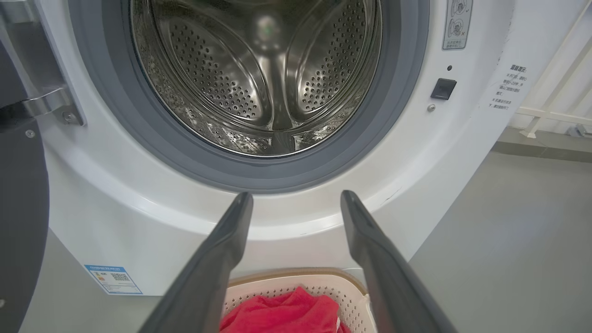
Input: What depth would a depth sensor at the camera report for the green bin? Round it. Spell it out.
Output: Can't see any green bin
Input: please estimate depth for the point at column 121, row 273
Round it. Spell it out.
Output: Thirty-nine centimetres
